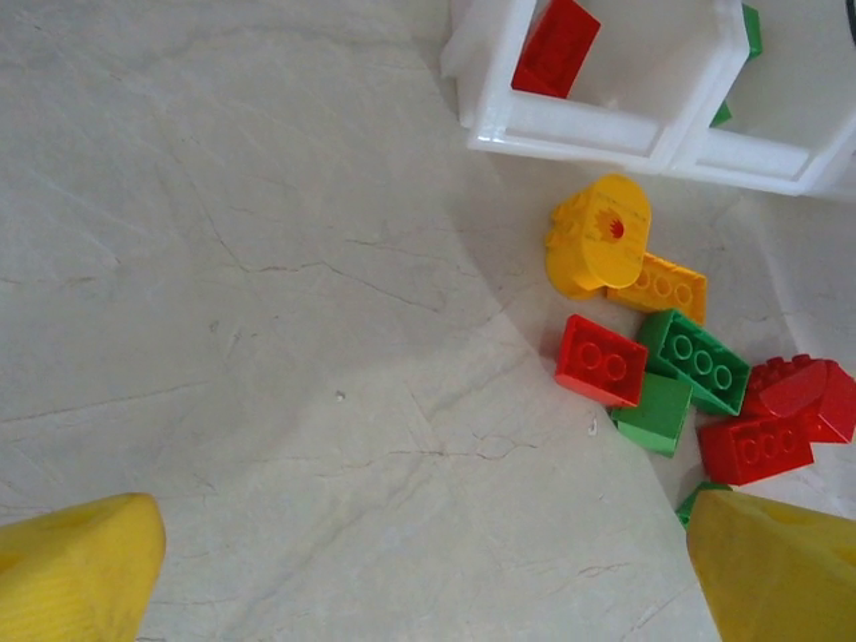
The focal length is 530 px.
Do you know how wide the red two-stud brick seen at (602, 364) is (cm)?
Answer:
3.5
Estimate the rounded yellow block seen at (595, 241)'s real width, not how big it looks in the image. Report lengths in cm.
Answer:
5.1
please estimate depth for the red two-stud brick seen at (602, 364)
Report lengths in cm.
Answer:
26.1
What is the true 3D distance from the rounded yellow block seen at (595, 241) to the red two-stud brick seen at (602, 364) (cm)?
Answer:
6.1
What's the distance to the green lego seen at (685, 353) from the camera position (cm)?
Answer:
28.4
